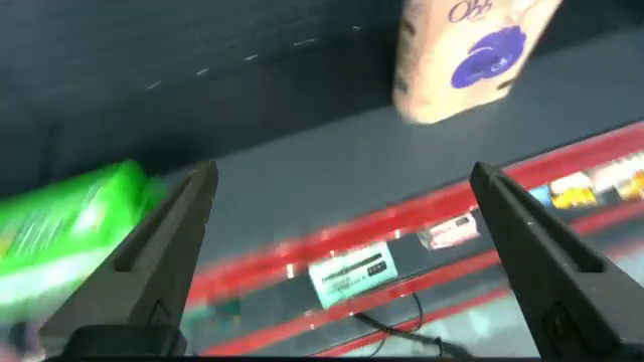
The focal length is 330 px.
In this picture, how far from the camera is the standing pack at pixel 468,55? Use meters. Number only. 0.318
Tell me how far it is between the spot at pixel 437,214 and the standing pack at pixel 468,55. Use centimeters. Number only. 16.6
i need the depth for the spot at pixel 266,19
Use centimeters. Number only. 46.7
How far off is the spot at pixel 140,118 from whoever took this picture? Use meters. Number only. 0.494
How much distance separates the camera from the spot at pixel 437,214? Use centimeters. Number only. 36.6
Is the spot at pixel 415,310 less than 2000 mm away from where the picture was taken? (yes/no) Yes
